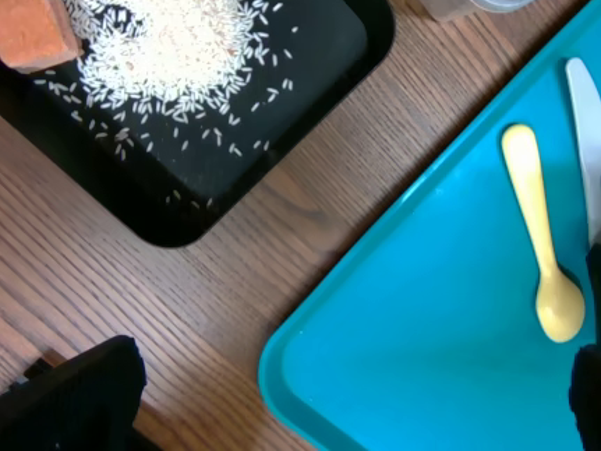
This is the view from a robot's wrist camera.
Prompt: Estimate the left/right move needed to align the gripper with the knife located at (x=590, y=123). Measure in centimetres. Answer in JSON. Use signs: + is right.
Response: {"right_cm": 15}

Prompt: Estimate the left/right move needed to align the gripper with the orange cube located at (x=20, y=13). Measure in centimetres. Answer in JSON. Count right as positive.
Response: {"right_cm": -18}

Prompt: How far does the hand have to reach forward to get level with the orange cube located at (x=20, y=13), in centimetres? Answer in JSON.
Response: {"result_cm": 18}

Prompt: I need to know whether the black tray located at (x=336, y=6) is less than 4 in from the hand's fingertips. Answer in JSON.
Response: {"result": false}

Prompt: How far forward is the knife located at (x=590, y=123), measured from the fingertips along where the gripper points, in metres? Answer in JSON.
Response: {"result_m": 0.22}

